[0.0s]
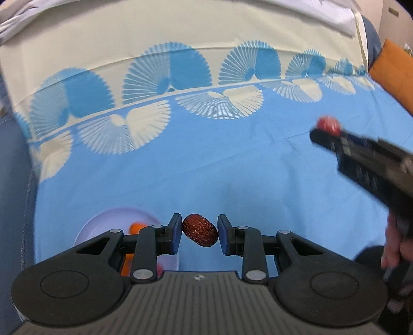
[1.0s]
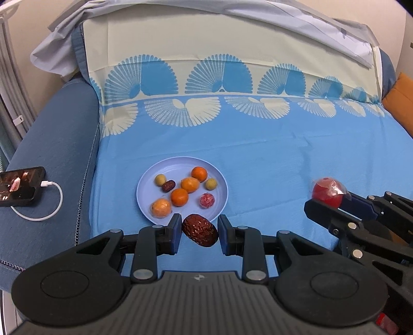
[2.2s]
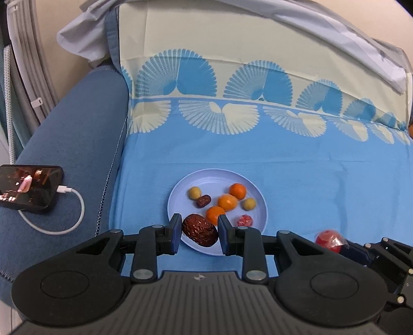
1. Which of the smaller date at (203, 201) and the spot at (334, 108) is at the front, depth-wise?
the smaller date at (203, 201)
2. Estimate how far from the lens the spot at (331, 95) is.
25.1 inches
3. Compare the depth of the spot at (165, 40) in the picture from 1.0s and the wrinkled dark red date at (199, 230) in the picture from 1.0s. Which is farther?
the spot at (165, 40) in the picture from 1.0s
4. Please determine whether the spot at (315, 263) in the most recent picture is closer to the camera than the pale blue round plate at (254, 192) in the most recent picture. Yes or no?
yes
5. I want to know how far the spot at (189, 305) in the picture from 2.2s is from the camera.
1.8 inches
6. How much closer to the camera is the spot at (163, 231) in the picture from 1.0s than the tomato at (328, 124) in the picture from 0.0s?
2.6 inches
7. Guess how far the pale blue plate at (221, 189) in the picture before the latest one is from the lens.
16.8 inches
